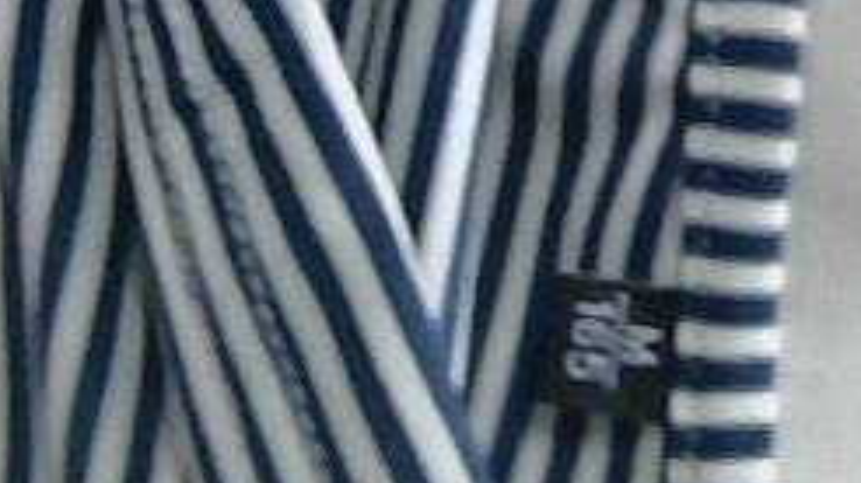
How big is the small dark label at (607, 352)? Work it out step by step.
Physical span ≈ 1.3 cm
Edge pixels: (598, 410), (620, 282)
Span in the image = sqrt((620 - 598)^2 + (410 - 282)^2) = 130 px
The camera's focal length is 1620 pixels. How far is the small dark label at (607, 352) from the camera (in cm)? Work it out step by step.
Distance = focal length * physical span / span in the image = 1620 * 1.3 / 130 = 16.2 cm
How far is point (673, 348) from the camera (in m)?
0.166
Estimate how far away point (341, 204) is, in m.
0.151
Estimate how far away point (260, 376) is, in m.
0.152
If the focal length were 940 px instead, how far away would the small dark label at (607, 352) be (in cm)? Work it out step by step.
Distance = focal length * physical span / span in the image = 940 * 1.3 / 130 = 9.4 cm
